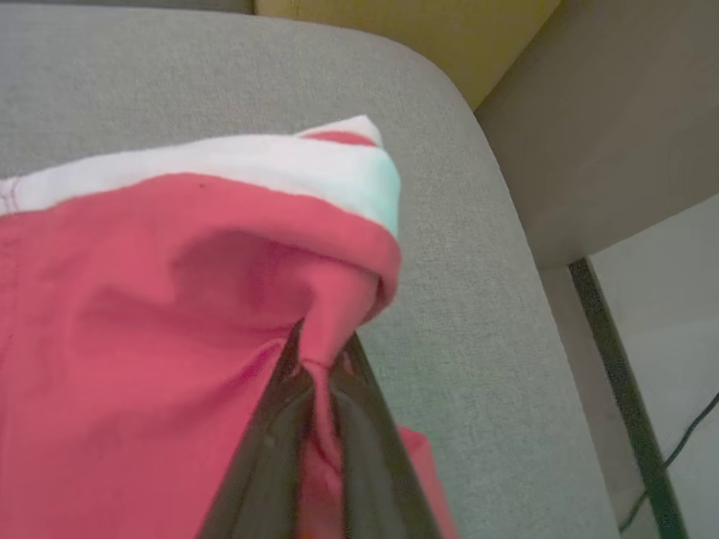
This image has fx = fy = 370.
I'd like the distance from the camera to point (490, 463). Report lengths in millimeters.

I'd say 185 mm.

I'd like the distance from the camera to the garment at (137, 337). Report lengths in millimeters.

I'd say 128 mm.

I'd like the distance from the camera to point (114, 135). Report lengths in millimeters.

I'd say 181 mm.

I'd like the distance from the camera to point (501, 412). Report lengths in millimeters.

I'd say 200 mm.

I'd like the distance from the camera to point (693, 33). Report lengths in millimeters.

I'd say 347 mm.

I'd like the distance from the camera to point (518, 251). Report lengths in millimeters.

I'd say 263 mm.

